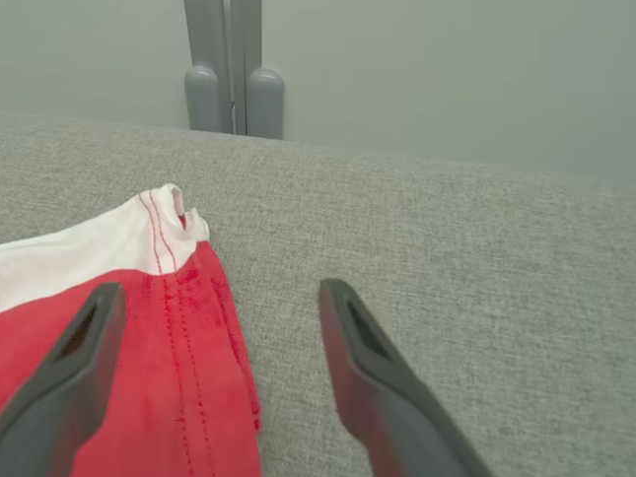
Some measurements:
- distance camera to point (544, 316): 19.7 centimetres.
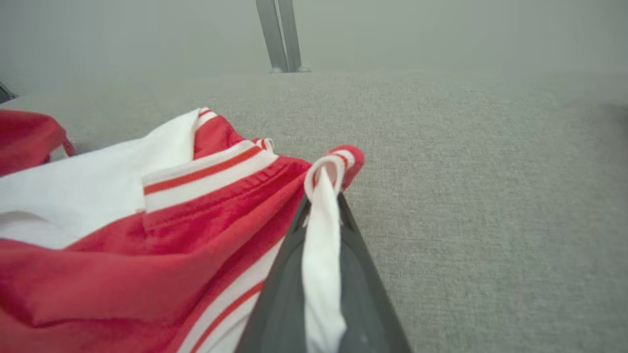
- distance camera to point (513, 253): 12.4 centimetres.
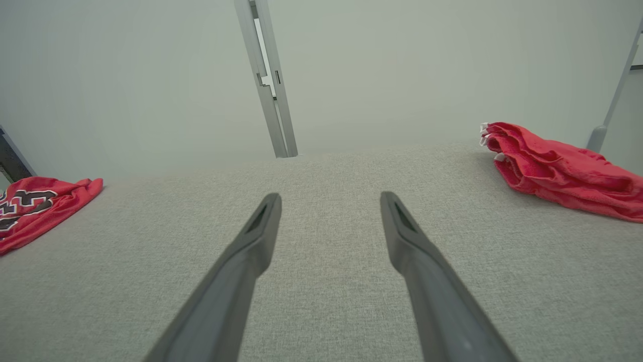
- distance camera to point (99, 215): 38.6 centimetres.
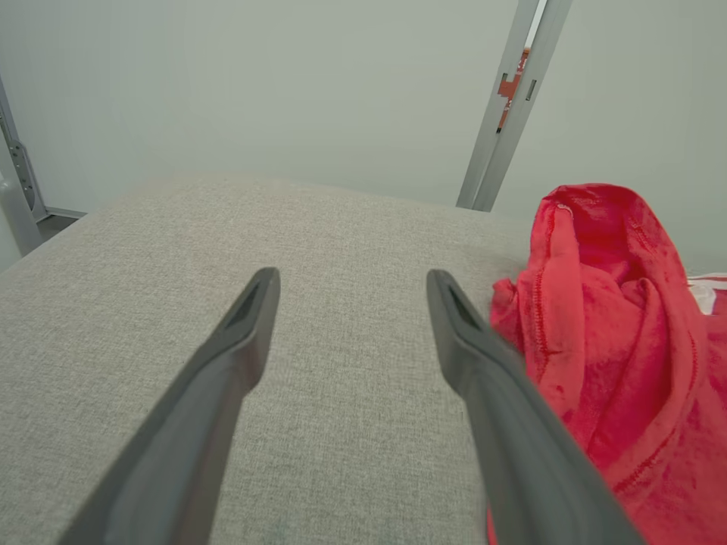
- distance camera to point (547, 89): 64.6 centimetres.
